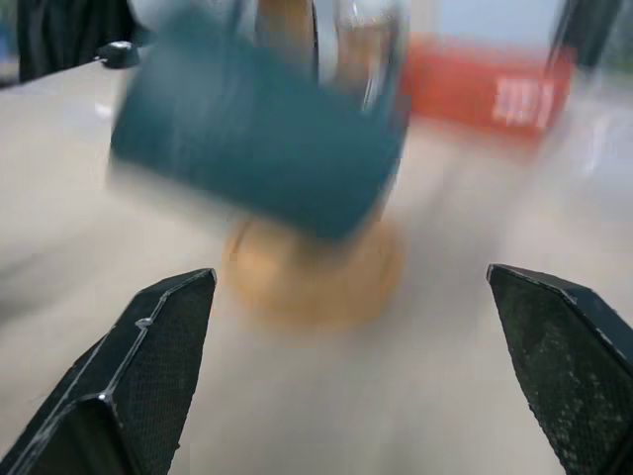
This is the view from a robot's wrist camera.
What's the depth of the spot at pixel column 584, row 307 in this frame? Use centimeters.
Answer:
6.9 cm
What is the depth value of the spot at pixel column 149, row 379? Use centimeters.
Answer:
6.5 cm
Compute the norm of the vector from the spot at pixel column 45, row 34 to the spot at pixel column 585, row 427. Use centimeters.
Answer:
115.2 cm
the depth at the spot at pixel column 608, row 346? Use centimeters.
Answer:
6.1 cm
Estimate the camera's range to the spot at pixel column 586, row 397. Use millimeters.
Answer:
65 mm
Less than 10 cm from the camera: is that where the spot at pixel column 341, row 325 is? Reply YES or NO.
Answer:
NO
